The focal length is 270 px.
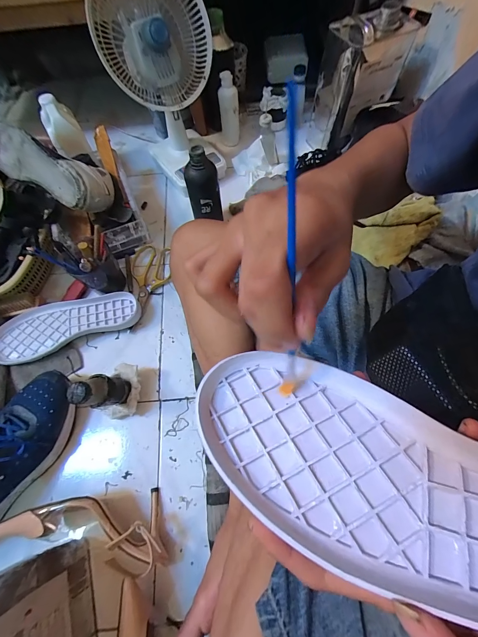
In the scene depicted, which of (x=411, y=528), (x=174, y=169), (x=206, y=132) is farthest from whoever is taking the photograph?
(x=206, y=132)

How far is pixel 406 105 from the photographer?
585 mm

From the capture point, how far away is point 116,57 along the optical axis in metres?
0.521

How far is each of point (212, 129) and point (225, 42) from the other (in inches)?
7.67

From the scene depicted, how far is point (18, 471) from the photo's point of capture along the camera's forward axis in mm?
409

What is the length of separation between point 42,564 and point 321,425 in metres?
0.415

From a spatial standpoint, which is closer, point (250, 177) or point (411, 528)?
point (411, 528)

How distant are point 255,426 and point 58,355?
0.501 metres

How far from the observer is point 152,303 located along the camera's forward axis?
0.574 m

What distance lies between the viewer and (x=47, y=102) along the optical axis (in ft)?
1.894

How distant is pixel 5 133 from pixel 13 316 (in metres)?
0.339

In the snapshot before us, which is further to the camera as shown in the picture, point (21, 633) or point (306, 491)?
point (21, 633)

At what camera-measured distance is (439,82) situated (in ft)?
1.943

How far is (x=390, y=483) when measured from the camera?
0.155m

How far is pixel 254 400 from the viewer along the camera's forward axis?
188mm

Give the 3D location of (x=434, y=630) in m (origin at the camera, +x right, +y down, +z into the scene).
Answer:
(0.081, 0.130, 0.114)

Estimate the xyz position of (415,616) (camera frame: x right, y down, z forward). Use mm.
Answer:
(74, 125, 115)

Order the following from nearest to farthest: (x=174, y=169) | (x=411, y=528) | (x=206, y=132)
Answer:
(x=411, y=528) < (x=174, y=169) < (x=206, y=132)

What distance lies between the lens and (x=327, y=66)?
630 millimetres

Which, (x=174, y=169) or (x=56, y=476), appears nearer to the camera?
(x=56, y=476)

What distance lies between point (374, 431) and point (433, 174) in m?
0.248

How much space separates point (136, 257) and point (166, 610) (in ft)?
2.039

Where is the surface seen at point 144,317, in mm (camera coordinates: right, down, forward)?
(-194, -1, 564)
